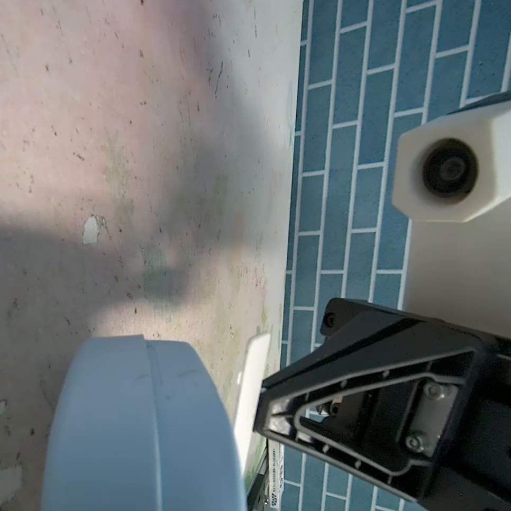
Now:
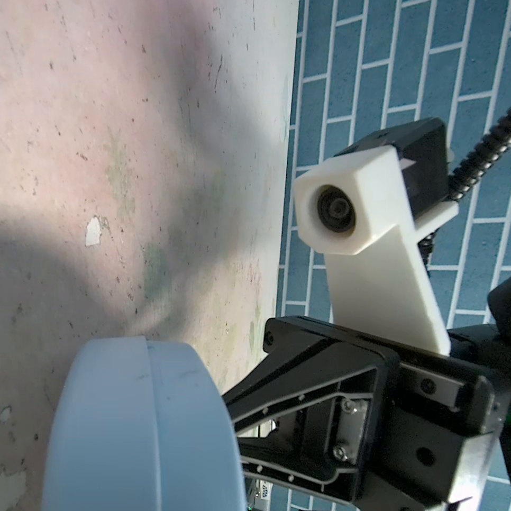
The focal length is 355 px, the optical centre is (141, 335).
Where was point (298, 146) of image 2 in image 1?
[303, 152]
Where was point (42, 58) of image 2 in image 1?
[38, 60]
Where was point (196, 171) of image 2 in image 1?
[197, 173]
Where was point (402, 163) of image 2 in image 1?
moved
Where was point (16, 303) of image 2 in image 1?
[11, 298]
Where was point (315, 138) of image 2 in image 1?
[321, 144]
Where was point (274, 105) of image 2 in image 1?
[277, 110]
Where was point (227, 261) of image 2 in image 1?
[231, 264]
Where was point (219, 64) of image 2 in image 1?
[219, 70]
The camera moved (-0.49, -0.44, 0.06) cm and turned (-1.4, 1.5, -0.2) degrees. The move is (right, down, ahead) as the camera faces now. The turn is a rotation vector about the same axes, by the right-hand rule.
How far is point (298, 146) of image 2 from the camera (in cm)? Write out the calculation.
Same point in image 1: (303, 152)
Lens distortion: small, but non-square pixels can throw off triangulation
Depth by eye ≈ 59.3 cm
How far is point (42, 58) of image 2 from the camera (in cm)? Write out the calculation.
Same point in image 1: (38, 60)
Lens distortion: small, but non-square pixels can throw off triangulation
Depth by eye ≈ 10.4 cm
